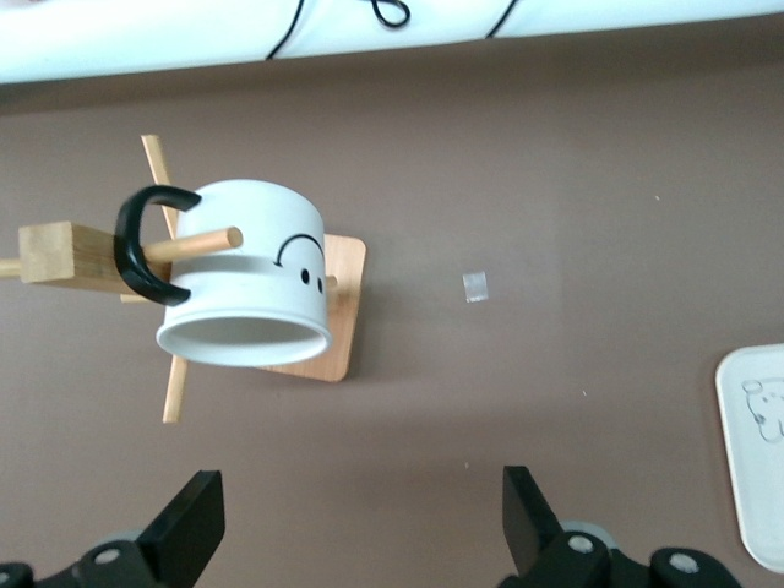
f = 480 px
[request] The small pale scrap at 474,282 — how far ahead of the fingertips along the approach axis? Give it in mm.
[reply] about 367 millimetres
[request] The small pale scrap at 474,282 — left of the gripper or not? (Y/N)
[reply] N
